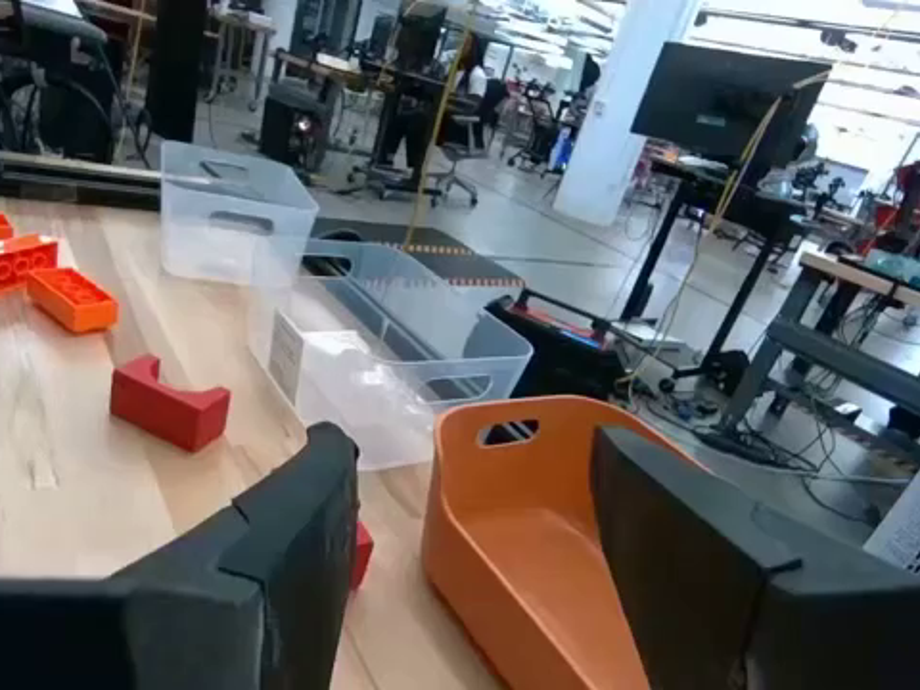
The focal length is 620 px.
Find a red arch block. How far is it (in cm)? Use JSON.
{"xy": [183, 414], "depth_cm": 34.4}
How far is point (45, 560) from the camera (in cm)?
26.2
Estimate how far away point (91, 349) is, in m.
0.414
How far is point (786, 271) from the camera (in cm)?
345.3
